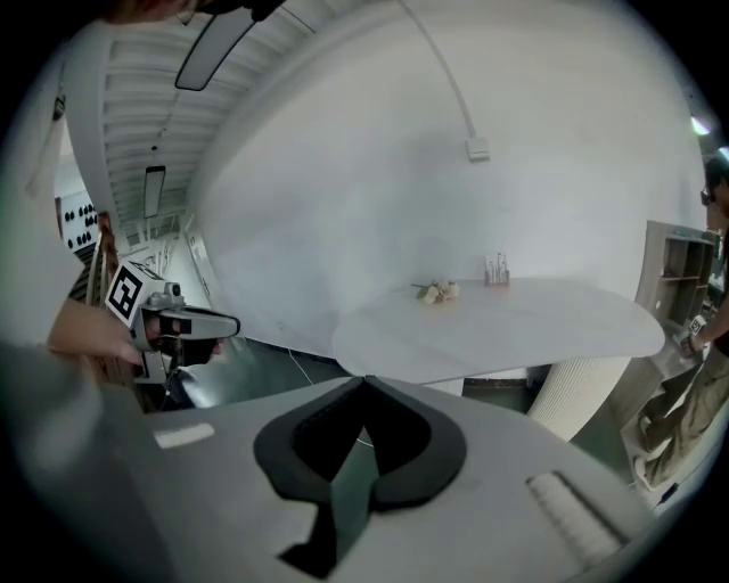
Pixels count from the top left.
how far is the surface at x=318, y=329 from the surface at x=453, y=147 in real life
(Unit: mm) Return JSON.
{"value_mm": 1470}
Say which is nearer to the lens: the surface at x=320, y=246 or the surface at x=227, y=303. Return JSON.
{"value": "surface at x=320, y=246"}
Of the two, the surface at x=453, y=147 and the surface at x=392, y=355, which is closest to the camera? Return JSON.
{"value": "surface at x=392, y=355"}
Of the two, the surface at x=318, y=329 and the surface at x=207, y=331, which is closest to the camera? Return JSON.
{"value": "surface at x=207, y=331"}
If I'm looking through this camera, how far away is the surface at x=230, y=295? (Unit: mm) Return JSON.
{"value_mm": 1959}
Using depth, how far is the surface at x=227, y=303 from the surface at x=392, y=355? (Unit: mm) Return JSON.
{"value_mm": 2677}
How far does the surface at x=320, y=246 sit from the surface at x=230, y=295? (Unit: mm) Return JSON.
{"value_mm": 1798}
